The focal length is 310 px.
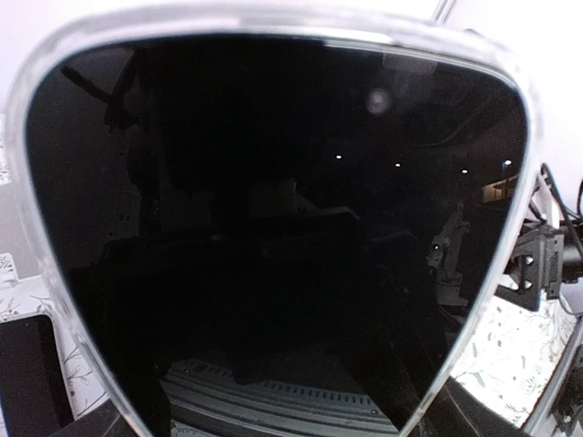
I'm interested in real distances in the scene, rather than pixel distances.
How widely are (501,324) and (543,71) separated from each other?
51.3 centimetres

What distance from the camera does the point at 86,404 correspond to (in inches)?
7.17

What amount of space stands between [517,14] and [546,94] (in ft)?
0.625

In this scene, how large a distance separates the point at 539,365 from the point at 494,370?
0.397 ft

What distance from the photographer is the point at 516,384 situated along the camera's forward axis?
0.298 m

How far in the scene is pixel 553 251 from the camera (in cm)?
19.5

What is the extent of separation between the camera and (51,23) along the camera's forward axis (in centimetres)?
29.8

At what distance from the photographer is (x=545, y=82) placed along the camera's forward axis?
0.449m

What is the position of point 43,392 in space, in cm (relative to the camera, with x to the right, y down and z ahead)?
(-19.9, 14.5, 16.7)

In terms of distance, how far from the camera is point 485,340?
13.10 inches

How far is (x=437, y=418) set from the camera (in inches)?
2.18

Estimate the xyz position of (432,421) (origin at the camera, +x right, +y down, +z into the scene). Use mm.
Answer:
(33, 48, 56)

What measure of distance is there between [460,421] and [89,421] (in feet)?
0.271

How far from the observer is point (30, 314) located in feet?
0.681

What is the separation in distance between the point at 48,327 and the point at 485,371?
0.480 metres

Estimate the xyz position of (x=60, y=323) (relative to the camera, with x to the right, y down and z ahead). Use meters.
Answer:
(-0.205, 0.098, 0.215)

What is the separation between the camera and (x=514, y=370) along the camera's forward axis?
31.2cm
